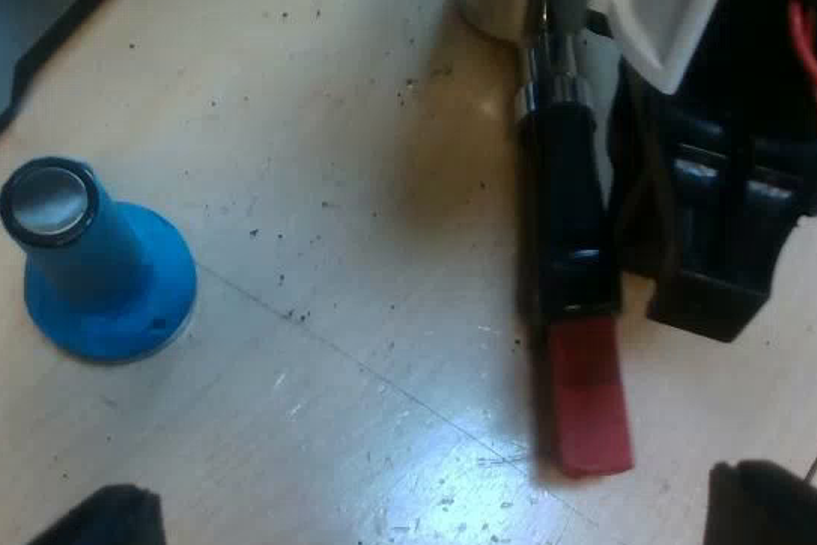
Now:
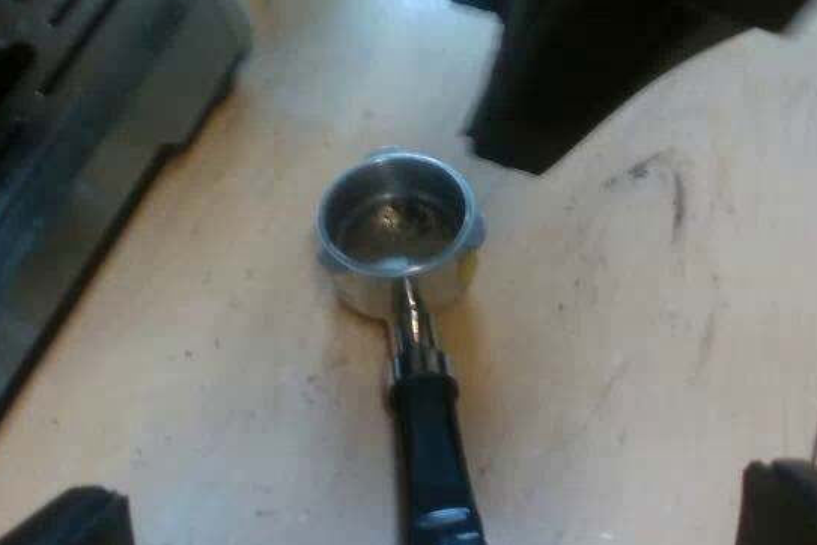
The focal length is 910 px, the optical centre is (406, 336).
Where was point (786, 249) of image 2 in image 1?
out of view
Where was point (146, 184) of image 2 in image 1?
out of view
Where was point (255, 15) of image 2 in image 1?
out of view
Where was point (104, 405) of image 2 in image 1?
[186, 44]
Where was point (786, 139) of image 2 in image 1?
out of view
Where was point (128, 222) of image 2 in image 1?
out of view
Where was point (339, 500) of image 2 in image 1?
[410, 214]
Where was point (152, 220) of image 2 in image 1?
out of view
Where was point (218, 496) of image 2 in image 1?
[288, 174]
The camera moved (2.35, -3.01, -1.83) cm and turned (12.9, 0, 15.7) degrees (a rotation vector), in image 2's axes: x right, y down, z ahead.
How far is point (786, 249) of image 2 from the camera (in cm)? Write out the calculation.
Same point in image 1: out of view, so can't triangulate
Depth by eye ≈ 37.3 cm
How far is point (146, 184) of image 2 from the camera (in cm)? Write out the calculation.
Same point in image 1: out of view, so can't triangulate
Depth by eye ≈ 39.1 cm
